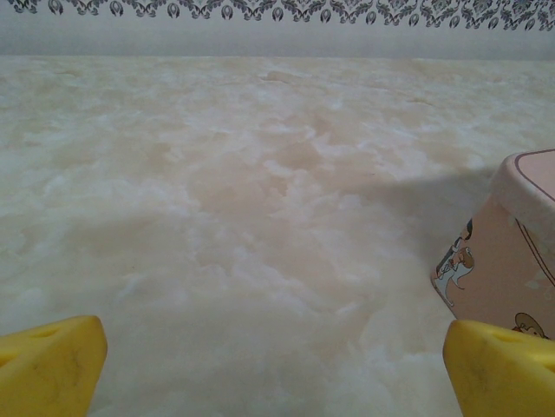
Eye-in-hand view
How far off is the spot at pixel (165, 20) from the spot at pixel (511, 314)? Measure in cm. About 41.7 centimeters.
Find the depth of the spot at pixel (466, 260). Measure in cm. About 17.2 centimeters.
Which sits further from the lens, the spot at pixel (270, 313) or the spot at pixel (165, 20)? The spot at pixel (165, 20).
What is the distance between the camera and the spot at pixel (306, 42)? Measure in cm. About 42.6 centimeters.
